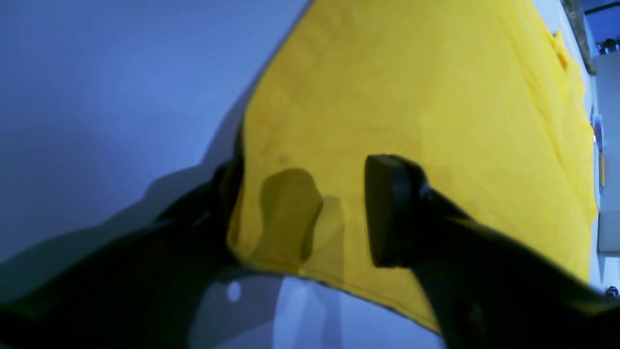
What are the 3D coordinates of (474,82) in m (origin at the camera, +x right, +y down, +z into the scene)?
(0.145, -0.086, 0.238)

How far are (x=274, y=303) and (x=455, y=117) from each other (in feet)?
0.643

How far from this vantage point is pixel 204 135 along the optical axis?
0.357 feet

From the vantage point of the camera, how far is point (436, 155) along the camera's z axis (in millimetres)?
194

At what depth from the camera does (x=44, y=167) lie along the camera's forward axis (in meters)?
0.082

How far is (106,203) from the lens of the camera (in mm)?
90

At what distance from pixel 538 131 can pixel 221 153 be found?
371 mm

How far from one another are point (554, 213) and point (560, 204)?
26mm

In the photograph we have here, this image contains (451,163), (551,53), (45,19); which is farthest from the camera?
(551,53)

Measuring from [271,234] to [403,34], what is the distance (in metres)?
0.165

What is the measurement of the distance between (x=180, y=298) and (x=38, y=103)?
7.8 cm

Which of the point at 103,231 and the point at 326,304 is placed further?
the point at 326,304

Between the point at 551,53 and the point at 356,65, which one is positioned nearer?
the point at 356,65

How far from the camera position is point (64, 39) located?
0.289 feet

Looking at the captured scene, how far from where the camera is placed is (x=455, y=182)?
0.661 feet

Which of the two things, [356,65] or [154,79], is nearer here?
[154,79]

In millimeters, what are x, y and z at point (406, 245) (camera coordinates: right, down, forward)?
(29, 22, 83)

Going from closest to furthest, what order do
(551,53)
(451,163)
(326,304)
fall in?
1. (326,304)
2. (451,163)
3. (551,53)

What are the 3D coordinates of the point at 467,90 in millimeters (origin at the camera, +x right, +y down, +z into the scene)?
(133, -76, 229)

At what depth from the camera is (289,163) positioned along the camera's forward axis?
127mm

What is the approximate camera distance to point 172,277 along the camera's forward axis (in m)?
0.067

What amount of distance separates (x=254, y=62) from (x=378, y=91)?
81mm

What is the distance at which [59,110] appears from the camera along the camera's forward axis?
3.37 inches
